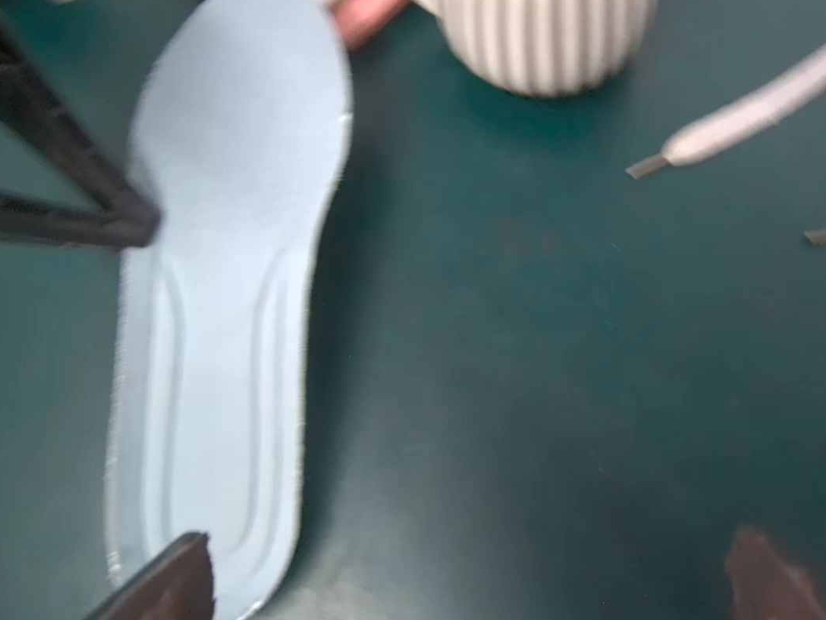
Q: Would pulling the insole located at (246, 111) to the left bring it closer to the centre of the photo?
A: no
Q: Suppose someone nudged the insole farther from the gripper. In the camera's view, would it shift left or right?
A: left
